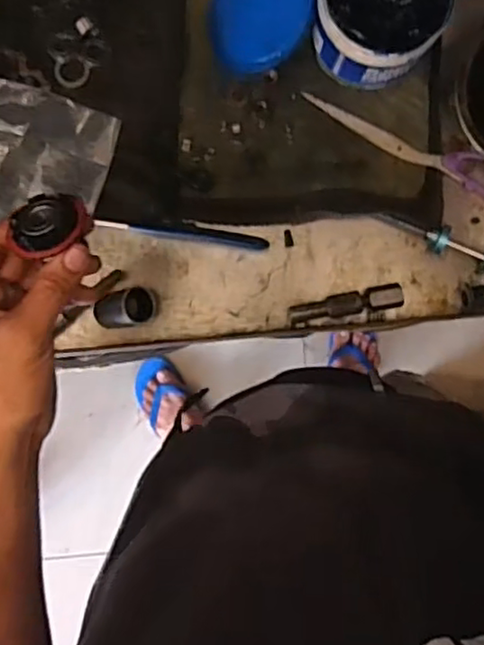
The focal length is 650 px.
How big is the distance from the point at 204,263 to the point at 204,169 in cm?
8.0

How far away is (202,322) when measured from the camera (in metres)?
0.556

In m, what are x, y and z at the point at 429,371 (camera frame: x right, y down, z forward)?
(0.410, 0.105, 1.421)

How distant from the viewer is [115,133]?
0.528m

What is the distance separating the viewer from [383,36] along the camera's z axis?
1.660 feet

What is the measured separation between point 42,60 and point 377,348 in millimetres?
994

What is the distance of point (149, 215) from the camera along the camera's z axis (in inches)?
21.43

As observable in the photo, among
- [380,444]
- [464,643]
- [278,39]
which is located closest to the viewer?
[464,643]

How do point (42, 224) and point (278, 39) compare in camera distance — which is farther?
point (278, 39)

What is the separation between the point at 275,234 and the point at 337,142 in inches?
3.76

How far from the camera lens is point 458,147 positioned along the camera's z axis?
0.549 m

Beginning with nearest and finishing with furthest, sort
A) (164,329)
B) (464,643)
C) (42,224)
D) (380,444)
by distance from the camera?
(464,643), (42,224), (380,444), (164,329)

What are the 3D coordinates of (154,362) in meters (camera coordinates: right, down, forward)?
(-0.184, 0.081, 1.399)

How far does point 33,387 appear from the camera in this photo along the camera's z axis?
0.382 m

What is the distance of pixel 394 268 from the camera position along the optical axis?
1.788 feet

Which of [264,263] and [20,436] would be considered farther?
[264,263]

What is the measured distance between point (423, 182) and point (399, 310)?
11.1cm

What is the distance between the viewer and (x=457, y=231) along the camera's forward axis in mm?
546

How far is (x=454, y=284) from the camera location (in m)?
0.548

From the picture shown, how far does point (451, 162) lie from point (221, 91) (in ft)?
0.684

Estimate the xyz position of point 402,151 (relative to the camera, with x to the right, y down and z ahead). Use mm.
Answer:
(138, -146, 538)

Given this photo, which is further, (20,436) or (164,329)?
(164,329)

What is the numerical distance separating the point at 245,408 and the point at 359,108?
0.274m
